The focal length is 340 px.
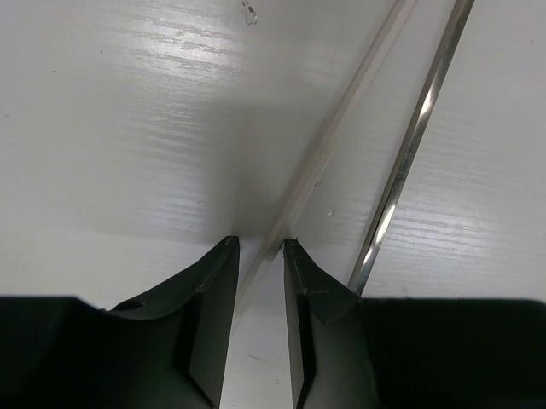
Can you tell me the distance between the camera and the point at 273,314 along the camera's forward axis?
17.2 centimetres

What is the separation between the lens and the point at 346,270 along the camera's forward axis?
0.160 metres

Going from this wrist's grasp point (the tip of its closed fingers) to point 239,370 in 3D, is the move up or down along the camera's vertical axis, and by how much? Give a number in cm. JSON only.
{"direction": "down", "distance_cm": 7.7}

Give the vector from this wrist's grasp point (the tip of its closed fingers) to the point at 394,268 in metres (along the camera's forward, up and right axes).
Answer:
(0.012, -0.013, 0.065)

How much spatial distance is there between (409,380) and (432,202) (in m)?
0.130

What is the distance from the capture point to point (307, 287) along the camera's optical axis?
88 mm

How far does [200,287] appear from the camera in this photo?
8.7cm

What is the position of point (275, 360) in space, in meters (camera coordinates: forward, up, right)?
(0.189, -0.086, 0.001)

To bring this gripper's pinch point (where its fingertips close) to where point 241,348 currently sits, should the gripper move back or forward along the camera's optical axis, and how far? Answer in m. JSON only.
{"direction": "forward", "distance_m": 0.034}

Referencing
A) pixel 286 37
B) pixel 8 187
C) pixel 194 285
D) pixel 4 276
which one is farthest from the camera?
pixel 4 276

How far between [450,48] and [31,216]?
179 mm

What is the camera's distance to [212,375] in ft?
0.304

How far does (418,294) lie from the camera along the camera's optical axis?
0.169 m

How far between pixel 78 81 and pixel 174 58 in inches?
1.40

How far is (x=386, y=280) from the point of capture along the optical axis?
164mm

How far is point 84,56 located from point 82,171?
1.73 inches

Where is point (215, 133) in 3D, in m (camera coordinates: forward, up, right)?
(0.128, 0.028, -0.022)

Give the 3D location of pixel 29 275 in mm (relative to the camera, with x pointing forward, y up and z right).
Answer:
(156, -32, -115)

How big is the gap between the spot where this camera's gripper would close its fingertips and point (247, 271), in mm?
17

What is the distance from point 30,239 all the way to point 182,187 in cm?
7.5

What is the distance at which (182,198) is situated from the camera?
0.140m

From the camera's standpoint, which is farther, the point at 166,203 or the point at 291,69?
the point at 166,203

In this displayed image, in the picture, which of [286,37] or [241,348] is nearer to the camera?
[286,37]

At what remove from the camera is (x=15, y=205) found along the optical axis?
0.140m

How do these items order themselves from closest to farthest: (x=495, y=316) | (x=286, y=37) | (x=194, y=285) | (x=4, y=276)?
(x=495, y=316)
(x=194, y=285)
(x=286, y=37)
(x=4, y=276)

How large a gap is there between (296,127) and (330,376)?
0.096 metres

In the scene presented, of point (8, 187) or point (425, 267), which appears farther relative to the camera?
point (425, 267)
